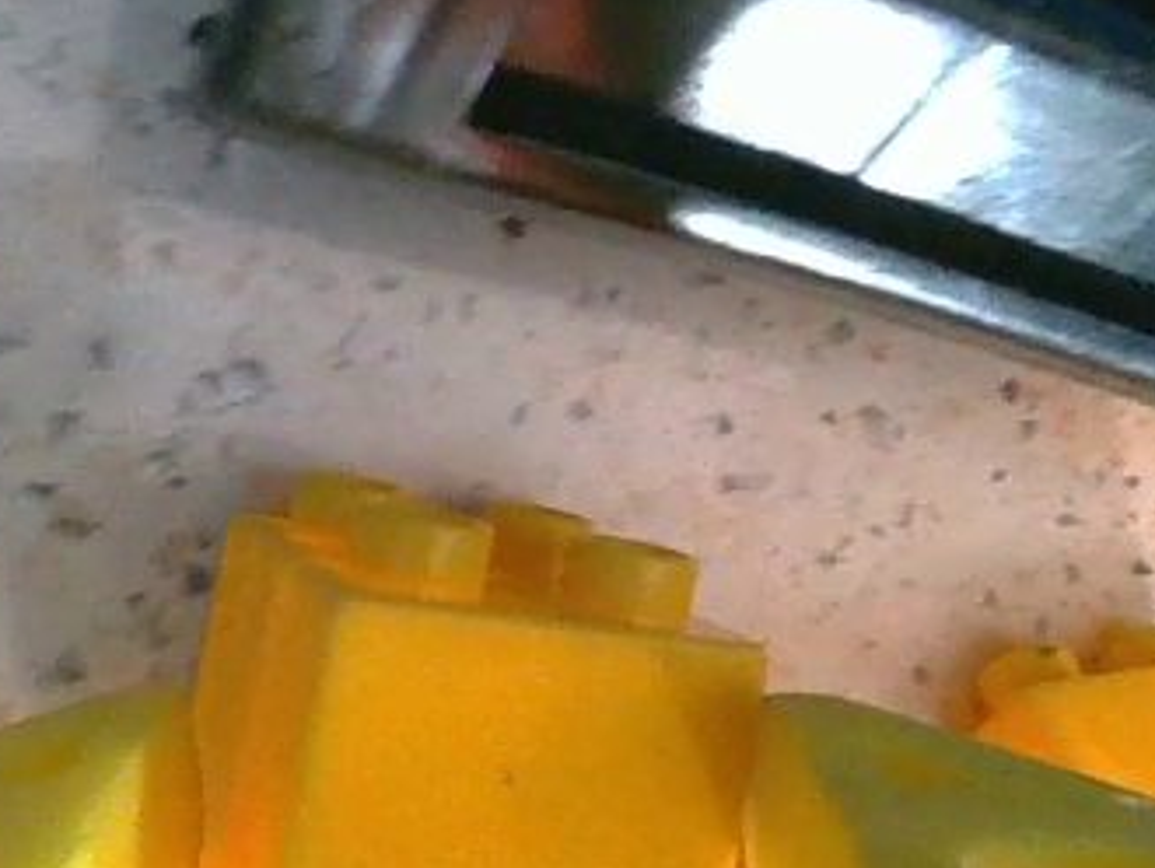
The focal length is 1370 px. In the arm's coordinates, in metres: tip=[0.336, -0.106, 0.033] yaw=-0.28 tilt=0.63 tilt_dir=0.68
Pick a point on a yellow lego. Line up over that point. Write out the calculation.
Yellow lego: pixel (491, 775)
Going straight down, the gripper lands at: (469, 764)
Gap right in the image ≈ -0.003 m
Gap up in the image ≈ 0.002 m
Image right, in the arm's axes = (cos(yaw), sin(yaw)) = (cos(-0.28), sin(-0.28)) = (0.961, -0.276)
Image up, in the arm's axes = (-sin(yaw), cos(yaw)) = (0.276, 0.961)
Move = gap right · image right + gap up · image up = -0.003 · (0.961, -0.276) + 0.002 · (0.276, 0.961) = (-0.002, 0.003) m
New position = tip + move = (0.336, -0.106) + (-0.002, 0.003) = (0.334, -0.103) m
Length of the move = √((-0.002)² + 0.003²) = 0.004 m
Already lined up (within 0.02 m)? 0.004 < 0.02, so yes
